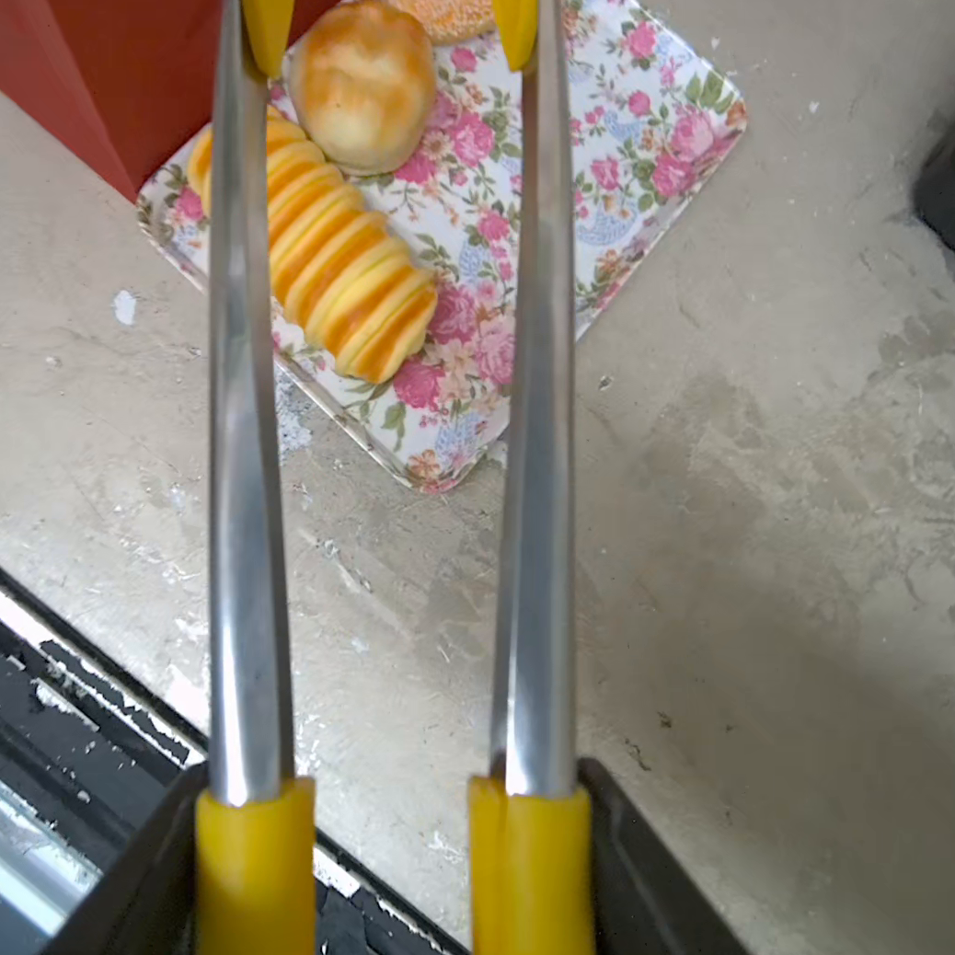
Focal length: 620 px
<question>How far ahead of your fingertips is the small bun at (364, 62), counting only the way the gripper faces?</question>
<answer>Looks like 0.284 m.</answer>
<question>Work out how the tool tip must move in its own frame to touch the tray at (659, 115).</question>
<answer>Looks like 0.157 m right, 0.085 m up and 0.348 m forward.</answer>
<question>can u tell if the small pale roll at (351, 288) is left or right of gripper</question>
<answer>Confirmed: left.</answer>
